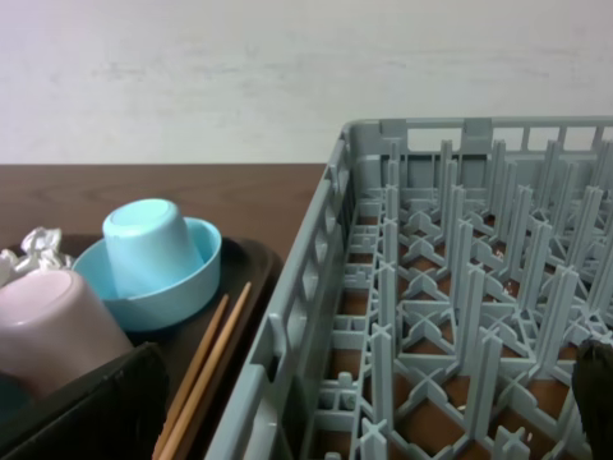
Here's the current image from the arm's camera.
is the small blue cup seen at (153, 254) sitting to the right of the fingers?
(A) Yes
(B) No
B
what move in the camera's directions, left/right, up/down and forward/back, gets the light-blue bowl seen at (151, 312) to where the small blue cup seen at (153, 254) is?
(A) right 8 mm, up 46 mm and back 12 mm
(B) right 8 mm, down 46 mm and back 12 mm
A
